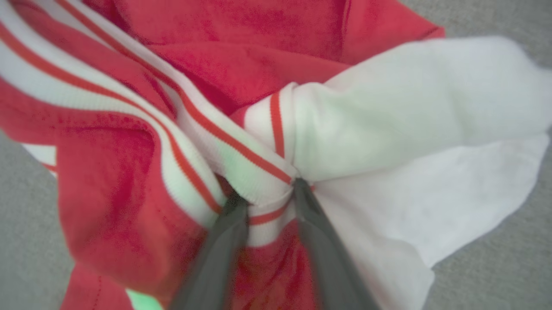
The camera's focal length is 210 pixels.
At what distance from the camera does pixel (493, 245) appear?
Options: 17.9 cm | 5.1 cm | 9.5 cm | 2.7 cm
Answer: 9.5 cm
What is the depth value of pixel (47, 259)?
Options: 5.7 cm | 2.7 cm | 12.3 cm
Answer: 12.3 cm
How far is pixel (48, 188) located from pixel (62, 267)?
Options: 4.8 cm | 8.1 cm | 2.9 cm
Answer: 4.8 cm
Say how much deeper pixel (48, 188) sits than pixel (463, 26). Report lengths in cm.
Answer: 2.1 cm
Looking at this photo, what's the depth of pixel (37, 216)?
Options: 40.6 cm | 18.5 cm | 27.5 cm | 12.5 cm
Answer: 12.5 cm
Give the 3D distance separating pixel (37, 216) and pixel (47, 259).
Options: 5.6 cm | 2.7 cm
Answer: 2.7 cm
